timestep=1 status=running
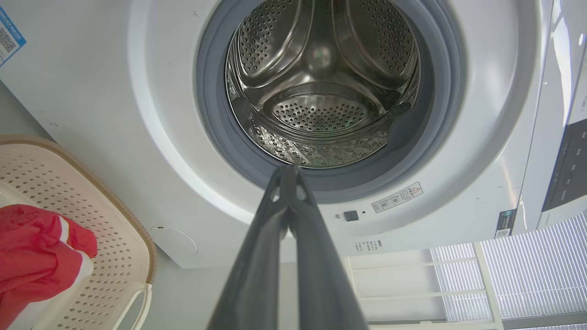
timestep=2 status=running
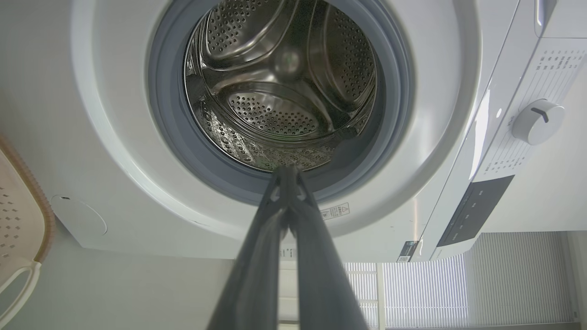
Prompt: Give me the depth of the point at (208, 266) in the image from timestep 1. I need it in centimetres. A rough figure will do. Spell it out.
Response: Fifty-five centimetres

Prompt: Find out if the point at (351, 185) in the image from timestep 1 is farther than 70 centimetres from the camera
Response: No

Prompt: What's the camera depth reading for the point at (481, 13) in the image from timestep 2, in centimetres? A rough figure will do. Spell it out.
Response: Twenty-two centimetres

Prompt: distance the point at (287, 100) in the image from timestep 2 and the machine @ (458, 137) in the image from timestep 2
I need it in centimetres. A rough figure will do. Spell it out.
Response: Forty-eight centimetres

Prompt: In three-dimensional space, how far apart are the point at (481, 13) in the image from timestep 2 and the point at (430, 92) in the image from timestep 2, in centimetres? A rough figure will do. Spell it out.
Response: Nine centimetres

